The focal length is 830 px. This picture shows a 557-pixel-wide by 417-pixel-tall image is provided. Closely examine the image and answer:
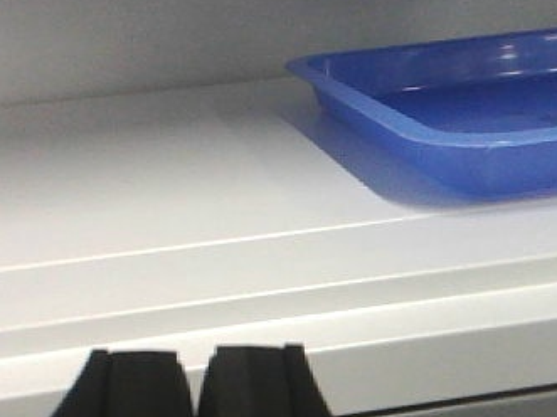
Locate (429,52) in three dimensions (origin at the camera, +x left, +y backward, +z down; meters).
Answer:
(-0.101, -0.571, -0.105)

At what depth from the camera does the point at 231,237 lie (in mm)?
332

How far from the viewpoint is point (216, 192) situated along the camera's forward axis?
0.39 m

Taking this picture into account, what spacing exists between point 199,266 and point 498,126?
0.23 metres

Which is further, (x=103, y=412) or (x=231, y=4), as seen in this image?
(x=231, y=4)

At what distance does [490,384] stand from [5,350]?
15.4 centimetres

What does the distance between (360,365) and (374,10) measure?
472 mm

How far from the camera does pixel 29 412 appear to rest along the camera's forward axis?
24.2 centimetres

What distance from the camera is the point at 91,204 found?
38.5 centimetres

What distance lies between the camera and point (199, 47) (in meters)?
0.66

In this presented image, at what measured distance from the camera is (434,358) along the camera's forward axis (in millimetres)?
267

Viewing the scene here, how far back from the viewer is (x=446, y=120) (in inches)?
19.15

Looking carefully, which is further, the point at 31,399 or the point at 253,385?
the point at 31,399

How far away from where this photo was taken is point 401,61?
22.33 inches

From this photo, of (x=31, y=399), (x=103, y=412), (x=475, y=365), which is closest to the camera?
(x=103, y=412)

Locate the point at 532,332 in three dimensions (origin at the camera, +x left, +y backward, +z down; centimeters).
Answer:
(-7.9, -27.2, 3.9)

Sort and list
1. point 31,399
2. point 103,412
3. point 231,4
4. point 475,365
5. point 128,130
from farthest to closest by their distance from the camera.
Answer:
point 231,4, point 128,130, point 475,365, point 31,399, point 103,412

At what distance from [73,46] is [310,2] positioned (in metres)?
0.19

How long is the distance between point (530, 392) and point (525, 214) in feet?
0.27

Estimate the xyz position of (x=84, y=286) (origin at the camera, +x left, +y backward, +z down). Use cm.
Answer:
(6.9, -29.4, 2.8)

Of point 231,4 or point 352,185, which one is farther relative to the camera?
point 231,4

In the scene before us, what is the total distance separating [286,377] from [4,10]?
572 millimetres

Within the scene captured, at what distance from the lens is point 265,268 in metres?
0.30
